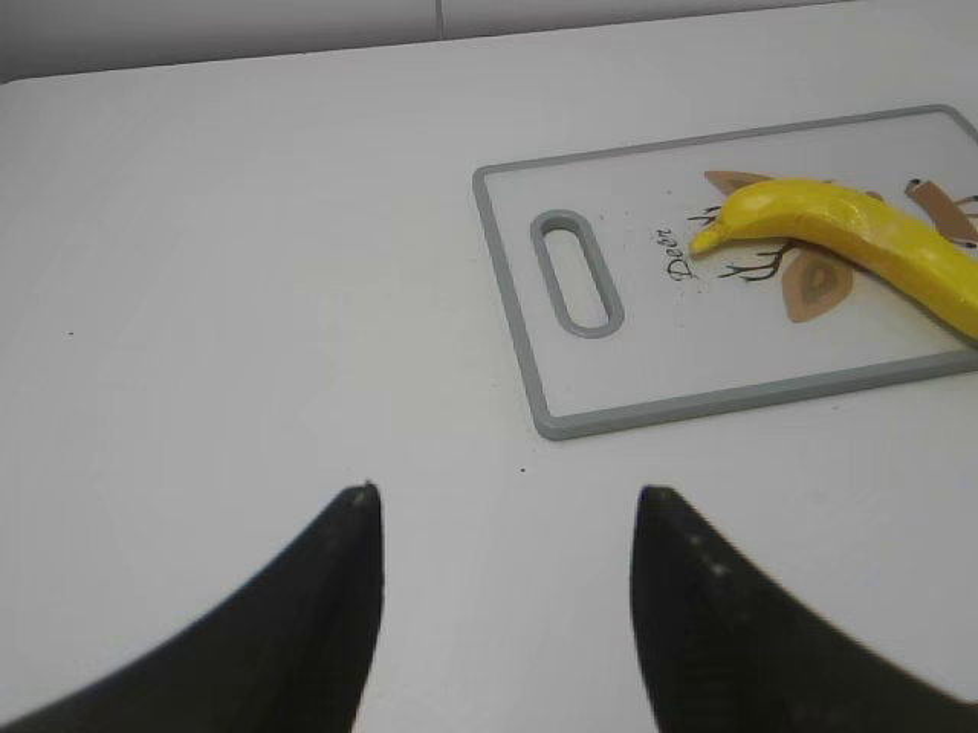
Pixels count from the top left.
### What about the banana, within 20 cm of the jaw tips? Return a boolean.
False

### For alignment with the cutting board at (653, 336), what lateral step should the arm take (centimetres)? No need to be exact.
Right: 9 cm.

### what's the forward distance to the cutting board from the fingertips along the gripper's axis
Measure in centimetres. No need to be exact.
30 cm.

